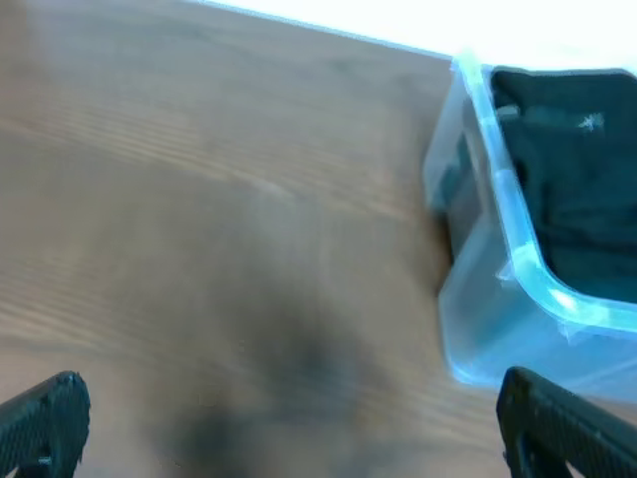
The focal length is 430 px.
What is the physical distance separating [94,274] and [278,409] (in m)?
0.17

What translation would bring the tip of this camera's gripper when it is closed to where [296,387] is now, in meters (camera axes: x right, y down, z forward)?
(-0.007, 0.064, 0.190)

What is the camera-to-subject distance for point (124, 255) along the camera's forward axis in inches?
12.60

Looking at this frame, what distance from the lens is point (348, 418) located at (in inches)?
10.96

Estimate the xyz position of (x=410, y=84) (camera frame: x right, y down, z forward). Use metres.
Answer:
(0.114, -0.194, 0.551)

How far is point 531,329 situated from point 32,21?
61.9 centimetres

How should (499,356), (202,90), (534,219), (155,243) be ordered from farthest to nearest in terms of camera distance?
(202,90)
(155,243)
(499,356)
(534,219)

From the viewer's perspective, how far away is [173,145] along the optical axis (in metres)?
0.41

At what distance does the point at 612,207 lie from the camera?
23.7 cm

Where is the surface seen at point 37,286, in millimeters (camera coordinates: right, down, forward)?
(-200, 34, 291)

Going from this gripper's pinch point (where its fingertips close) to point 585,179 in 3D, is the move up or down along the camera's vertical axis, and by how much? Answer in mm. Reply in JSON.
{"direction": "up", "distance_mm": 66}

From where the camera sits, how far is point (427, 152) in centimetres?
43.5

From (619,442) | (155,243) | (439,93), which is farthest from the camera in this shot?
(439,93)

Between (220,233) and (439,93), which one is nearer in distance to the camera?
(220,233)

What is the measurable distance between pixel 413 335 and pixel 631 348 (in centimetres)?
13.2

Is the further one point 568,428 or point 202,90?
point 202,90

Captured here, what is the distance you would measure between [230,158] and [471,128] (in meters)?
0.22

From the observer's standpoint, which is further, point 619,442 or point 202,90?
point 202,90

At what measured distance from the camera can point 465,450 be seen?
28.0 cm

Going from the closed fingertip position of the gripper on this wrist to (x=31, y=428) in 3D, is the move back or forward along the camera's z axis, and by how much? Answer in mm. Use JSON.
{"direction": "back", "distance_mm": 23}

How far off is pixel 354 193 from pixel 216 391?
220mm

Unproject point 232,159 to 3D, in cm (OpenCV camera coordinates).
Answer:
(-8.3, -7.5, 40.8)

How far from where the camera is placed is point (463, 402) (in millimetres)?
301

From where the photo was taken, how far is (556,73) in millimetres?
317

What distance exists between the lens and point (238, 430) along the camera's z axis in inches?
10.24

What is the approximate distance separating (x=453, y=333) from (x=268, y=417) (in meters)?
0.14

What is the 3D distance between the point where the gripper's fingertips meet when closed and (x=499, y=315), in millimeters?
189
